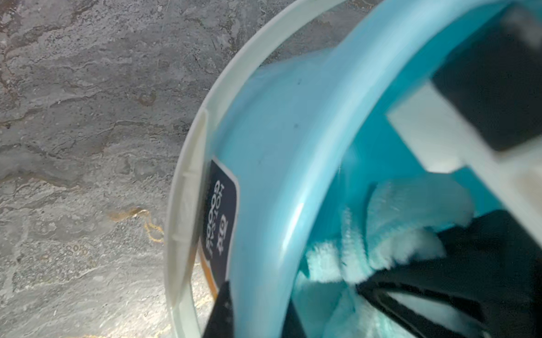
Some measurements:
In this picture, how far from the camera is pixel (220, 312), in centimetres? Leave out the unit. 7.5
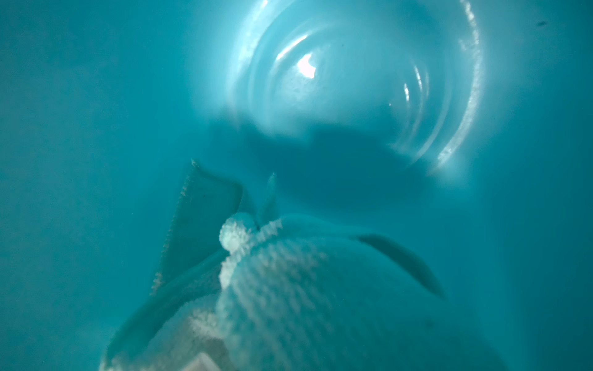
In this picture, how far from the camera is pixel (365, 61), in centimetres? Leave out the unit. 11.8
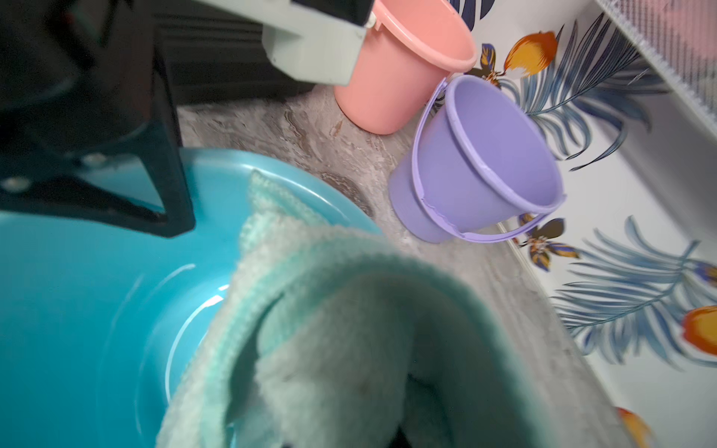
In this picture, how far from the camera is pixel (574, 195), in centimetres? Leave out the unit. 48.9
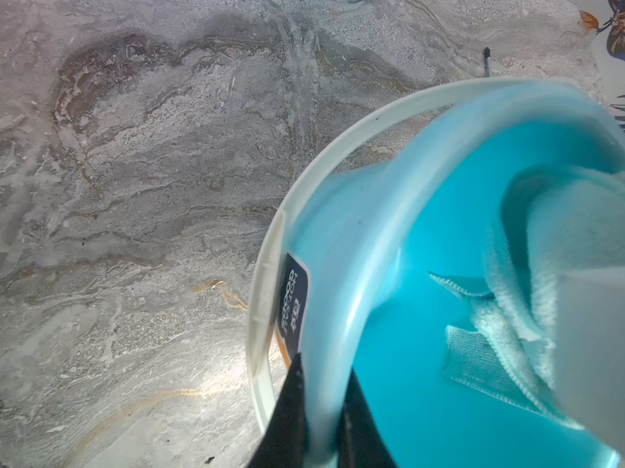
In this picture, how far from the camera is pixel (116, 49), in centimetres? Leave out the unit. 22.9
